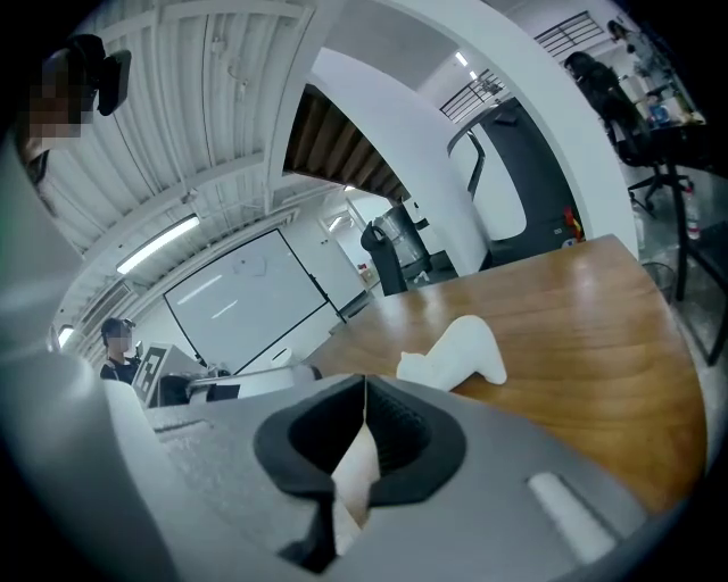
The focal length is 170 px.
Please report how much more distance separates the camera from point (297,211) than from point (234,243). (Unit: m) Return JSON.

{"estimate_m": 0.65}

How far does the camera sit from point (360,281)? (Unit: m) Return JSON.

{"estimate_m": 3.87}

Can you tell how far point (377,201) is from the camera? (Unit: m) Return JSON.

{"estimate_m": 3.75}

